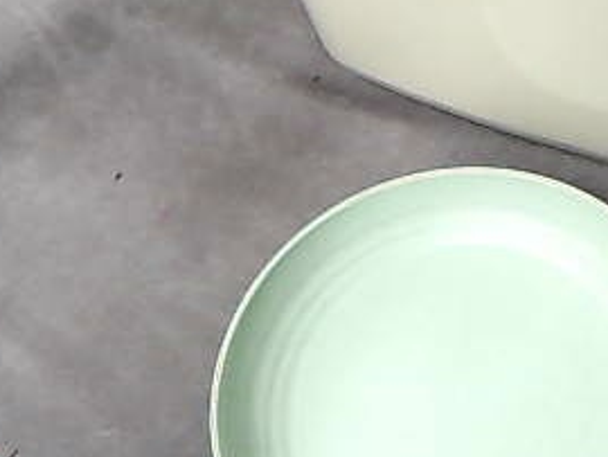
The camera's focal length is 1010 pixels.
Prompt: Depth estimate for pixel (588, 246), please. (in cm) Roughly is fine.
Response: 43

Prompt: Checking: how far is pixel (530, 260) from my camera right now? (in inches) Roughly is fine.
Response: 17

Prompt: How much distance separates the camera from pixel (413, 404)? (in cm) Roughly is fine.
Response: 43

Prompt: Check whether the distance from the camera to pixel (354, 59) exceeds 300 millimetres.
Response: Yes

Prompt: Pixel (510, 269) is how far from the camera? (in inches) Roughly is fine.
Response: 17

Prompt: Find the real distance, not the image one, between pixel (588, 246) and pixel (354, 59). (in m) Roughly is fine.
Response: 0.15

